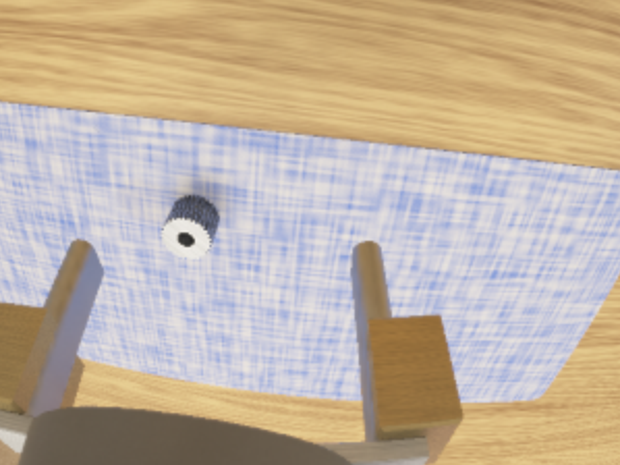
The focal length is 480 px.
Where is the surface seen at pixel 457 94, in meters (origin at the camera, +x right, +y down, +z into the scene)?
(0.068, -0.062, 0.209)

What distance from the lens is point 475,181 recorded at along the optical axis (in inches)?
9.24

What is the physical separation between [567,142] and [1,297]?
390 millimetres

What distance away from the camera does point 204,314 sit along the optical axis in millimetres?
303

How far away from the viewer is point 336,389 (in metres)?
0.346

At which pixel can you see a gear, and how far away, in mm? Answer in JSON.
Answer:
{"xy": [193, 221], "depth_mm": 231}

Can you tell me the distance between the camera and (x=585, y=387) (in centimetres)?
35.5

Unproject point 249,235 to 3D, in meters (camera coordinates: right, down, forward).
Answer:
(-0.032, 0.002, 0.261)

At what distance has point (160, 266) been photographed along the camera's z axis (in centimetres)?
28.0

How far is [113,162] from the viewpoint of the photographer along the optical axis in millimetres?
238

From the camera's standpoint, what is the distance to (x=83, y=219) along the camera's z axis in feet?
0.861

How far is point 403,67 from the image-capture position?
7.97 inches
